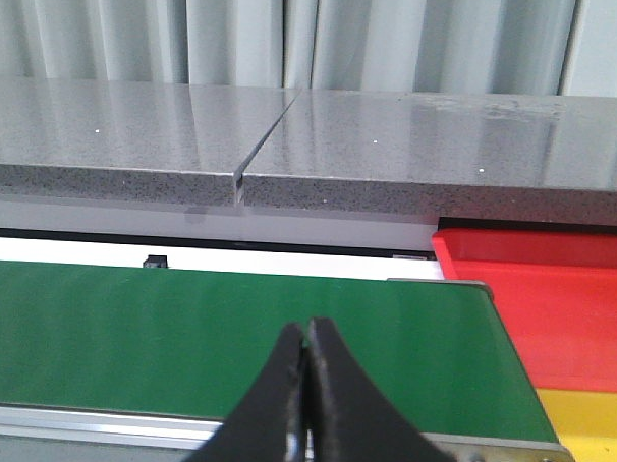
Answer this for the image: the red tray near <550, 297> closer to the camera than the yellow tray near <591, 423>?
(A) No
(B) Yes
A
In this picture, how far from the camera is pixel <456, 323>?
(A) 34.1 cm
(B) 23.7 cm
A
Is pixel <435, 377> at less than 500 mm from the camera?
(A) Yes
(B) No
A
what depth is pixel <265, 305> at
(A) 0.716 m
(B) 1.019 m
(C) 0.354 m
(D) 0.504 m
C
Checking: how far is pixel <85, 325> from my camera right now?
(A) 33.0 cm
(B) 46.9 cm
A
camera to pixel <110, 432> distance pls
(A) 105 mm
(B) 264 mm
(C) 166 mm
B
